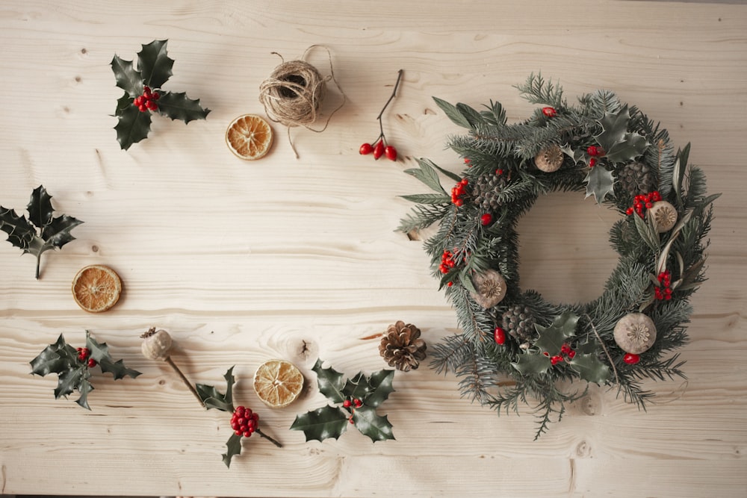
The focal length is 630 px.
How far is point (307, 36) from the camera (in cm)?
68.2
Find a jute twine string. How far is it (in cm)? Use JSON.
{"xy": [296, 94], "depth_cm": 64.8}
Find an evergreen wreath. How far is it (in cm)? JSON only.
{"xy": [488, 250], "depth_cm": 61.3}
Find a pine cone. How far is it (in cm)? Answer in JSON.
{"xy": [403, 346], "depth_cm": 64.4}
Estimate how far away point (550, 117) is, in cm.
63.0
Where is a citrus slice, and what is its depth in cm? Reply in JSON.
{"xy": [249, 137], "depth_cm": 66.9}
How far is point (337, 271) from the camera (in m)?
0.678
